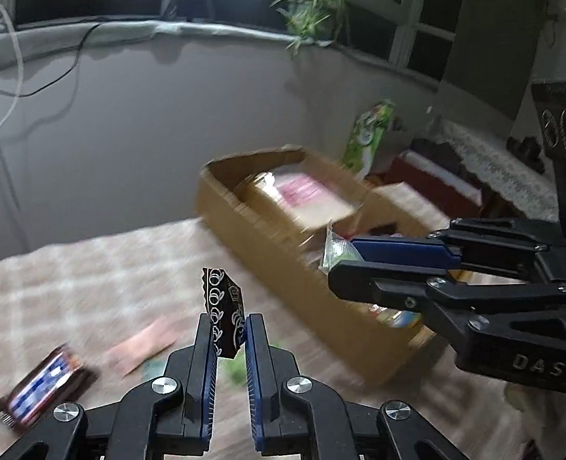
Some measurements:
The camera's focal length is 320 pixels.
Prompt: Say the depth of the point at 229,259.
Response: 0.296 meters

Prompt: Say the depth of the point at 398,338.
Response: 0.186 meters

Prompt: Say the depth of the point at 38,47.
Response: 0.368 meters

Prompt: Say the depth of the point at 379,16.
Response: 1.647 meters

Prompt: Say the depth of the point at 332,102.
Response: 0.861 meters

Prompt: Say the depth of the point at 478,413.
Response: 0.211 meters

